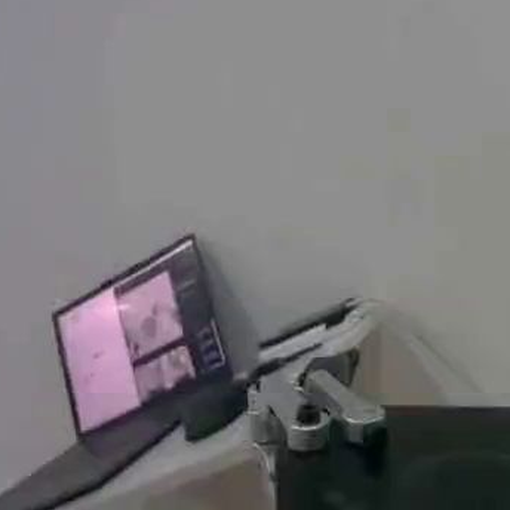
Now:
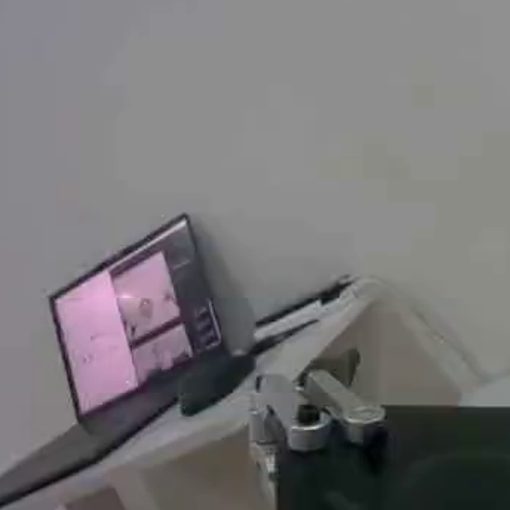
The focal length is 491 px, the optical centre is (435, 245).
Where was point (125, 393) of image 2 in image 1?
[127, 413]
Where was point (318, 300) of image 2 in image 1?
[322, 324]
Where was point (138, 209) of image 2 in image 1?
[145, 228]
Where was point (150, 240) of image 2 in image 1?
[155, 260]
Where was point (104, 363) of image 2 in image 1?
[106, 382]
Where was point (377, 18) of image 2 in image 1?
[387, 47]
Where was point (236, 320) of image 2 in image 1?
[240, 342]
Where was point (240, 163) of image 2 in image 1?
[248, 186]
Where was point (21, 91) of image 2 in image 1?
[33, 110]
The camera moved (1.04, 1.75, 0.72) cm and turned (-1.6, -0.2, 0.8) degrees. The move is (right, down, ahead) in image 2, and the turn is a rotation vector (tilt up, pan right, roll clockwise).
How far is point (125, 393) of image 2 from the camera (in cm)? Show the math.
In image 1: (127, 413)
Lens distortion: small
Without the rotation = (127, 413) rotated by (1.6, 0.2, -0.8) degrees = (134, 402)
Disparity in x = 134 - 125 = 9 px, too small to triangulate
Depth by eye ≈ 84.0 cm
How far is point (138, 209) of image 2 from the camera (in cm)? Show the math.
In image 1: (145, 228)
Lens distortion: small
Without the rotation = (145, 228) rotated by (1.6, 0.2, -0.8) degrees = (147, 218)
Disparity in x = 147 - 138 = 9 px, too small to triangulate
Depth by eye ≈ 86.2 cm
